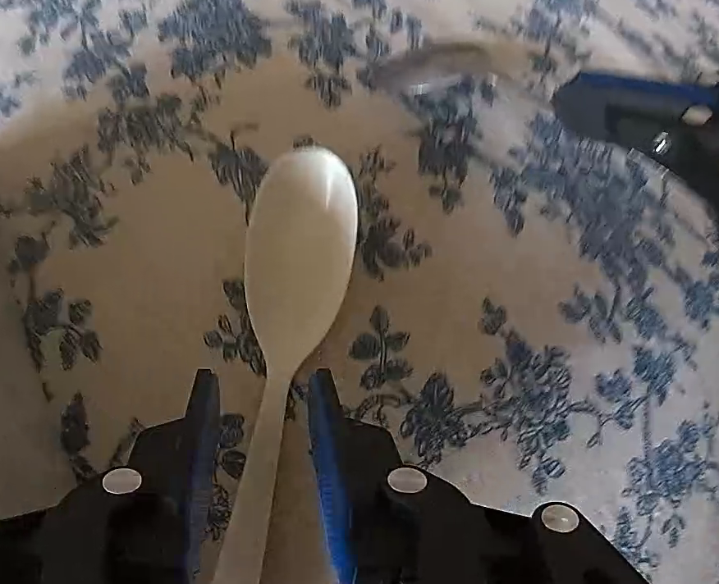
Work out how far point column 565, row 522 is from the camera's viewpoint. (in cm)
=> 7.2 cm
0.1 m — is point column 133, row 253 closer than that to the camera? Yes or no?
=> No
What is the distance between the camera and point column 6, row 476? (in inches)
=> 3.3 in
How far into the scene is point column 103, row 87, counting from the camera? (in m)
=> 0.179 m
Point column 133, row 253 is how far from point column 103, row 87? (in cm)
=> 8.4 cm
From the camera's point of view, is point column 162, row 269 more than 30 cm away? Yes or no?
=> No
